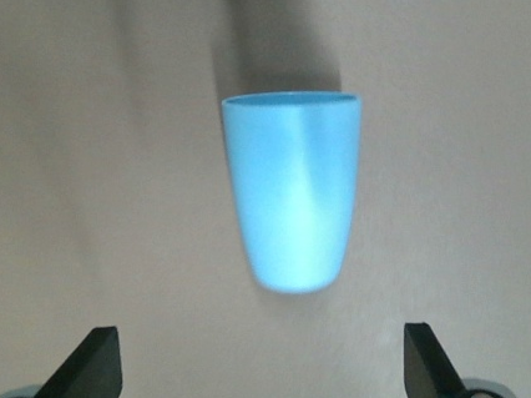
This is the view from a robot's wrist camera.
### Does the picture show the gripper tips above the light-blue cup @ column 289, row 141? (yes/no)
no

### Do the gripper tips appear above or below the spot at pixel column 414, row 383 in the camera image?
above

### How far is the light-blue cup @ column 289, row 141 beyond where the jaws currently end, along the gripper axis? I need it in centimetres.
7.4 centimetres

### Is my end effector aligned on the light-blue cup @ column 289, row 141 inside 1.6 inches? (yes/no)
no

